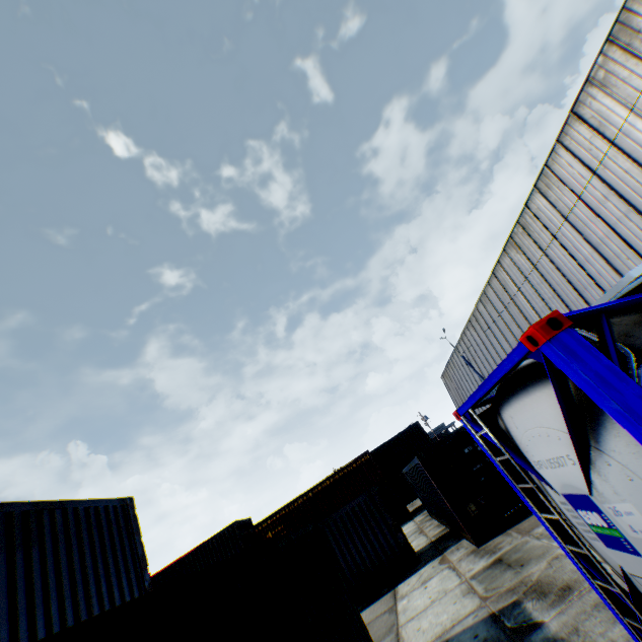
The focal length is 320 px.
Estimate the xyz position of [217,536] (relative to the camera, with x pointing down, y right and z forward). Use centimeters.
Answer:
(1385, -665, 2088)

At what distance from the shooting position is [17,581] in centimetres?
551

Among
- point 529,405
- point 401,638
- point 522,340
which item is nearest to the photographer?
point 522,340

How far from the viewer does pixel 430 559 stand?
38.9ft

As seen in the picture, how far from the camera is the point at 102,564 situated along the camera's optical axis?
710 cm

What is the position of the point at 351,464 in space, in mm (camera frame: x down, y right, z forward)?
(12622, 2694, 28596)

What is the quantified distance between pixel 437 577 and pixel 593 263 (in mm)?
16954

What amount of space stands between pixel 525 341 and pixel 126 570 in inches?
386

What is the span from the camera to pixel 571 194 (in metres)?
16.8

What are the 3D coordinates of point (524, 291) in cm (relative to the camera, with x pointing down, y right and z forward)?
(-213, 1481, 2354)

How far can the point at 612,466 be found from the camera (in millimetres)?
2373

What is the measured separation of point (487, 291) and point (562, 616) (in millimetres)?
27245

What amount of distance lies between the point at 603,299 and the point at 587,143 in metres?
18.0

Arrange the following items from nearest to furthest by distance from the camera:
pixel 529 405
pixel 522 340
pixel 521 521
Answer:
pixel 522 340
pixel 529 405
pixel 521 521

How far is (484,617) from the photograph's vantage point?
20.1 ft

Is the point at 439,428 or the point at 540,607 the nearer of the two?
the point at 540,607

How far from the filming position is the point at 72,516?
707cm

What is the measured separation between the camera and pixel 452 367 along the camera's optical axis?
1767 inches

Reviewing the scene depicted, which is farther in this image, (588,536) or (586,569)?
(586,569)

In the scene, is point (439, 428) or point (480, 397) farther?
point (439, 428)

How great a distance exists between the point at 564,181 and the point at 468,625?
64.9ft

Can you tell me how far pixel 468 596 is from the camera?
288 inches

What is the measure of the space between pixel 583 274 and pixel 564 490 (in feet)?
64.8
